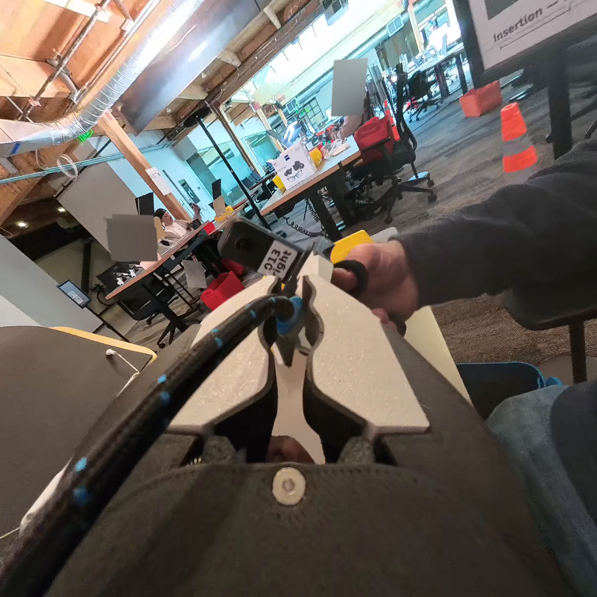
### distance from camera to the spot at pixel <290, 207>?
198 centimeters

### What distance separates the spot at pixel <290, 207> from the spot at pixel <169, 190>?
342 centimeters

### How far into the scene is the spot at pixel <563, 191>, counting from the camera?
24 centimeters

### depth of the spot at pixel <490, 64>
51 centimeters

